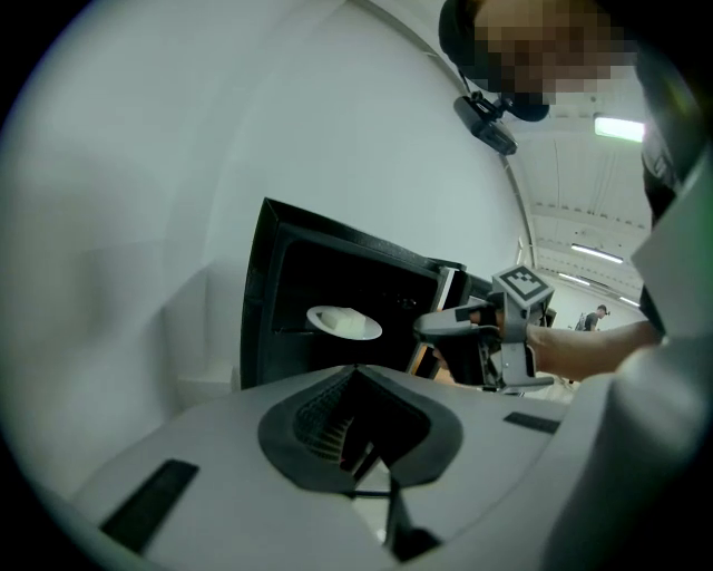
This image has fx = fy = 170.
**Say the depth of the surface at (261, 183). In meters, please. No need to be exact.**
Roughly 0.52m.

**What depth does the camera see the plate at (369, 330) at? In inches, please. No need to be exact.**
Roughly 13in from the viewpoint.

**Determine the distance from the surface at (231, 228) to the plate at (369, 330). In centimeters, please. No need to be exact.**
Straight line: 60cm.

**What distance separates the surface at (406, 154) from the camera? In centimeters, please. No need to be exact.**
It's 76cm away.

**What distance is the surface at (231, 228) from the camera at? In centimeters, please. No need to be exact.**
I'd estimate 51cm.

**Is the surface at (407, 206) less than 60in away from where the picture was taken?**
Yes.

